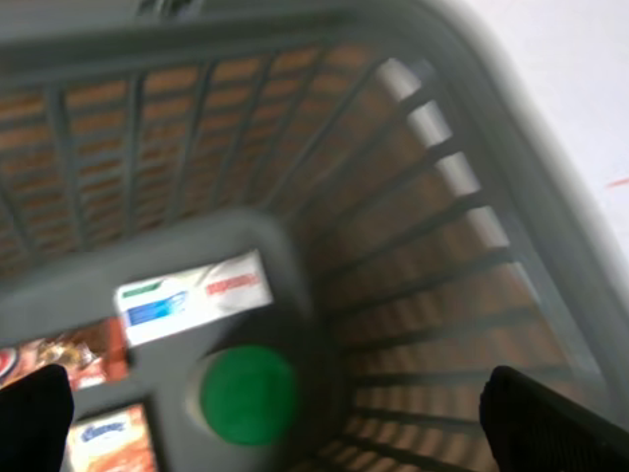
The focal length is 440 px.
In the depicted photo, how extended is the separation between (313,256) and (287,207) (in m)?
0.052

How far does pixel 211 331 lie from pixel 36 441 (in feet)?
0.989

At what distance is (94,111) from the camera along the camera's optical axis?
0.671 feet

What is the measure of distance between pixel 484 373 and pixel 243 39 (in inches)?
9.32

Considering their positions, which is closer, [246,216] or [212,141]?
[212,141]

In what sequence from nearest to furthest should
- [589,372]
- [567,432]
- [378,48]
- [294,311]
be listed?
[567,432], [589,372], [378,48], [294,311]

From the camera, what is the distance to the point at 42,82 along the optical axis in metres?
0.172

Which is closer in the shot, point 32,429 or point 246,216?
point 32,429

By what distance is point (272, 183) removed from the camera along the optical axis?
377 millimetres

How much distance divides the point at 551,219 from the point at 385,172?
0.346 ft

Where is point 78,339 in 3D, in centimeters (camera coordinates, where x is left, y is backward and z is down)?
(18.1, -31.7, 8.0)

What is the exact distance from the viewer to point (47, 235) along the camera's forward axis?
28.6 centimetres

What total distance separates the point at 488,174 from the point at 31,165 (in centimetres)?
24.1

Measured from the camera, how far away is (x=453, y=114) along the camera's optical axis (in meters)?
0.243

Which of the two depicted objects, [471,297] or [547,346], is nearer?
[547,346]

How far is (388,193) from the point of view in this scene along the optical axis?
30.1 cm

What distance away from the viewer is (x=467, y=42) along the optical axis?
0.243 meters

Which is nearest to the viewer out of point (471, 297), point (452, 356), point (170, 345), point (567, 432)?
point (567, 432)

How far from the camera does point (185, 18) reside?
0.184 meters

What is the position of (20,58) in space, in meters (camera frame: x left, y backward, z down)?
(0.114, -0.157, -0.069)

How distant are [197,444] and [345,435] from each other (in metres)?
0.125

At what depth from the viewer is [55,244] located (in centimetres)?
30.4

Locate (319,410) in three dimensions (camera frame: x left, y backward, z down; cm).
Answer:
(-0.4, -39.3, 15.7)
